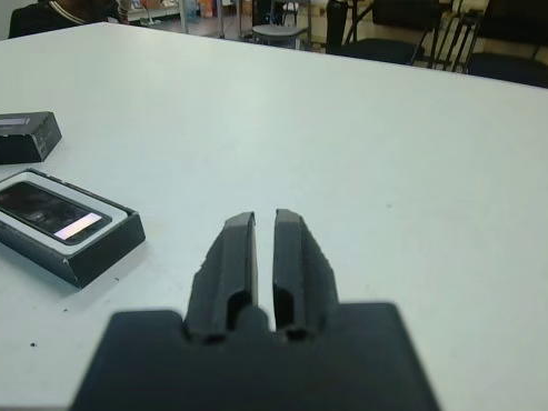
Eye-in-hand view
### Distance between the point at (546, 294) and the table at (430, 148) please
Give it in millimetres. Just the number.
206

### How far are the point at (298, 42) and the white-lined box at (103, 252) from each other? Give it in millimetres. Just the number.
3159

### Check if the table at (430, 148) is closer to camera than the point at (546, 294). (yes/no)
No.

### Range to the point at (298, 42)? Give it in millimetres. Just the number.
2983

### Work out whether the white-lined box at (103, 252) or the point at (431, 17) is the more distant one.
point at (431, 17)

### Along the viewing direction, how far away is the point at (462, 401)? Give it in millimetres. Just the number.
137

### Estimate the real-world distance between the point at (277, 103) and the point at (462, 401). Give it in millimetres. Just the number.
403

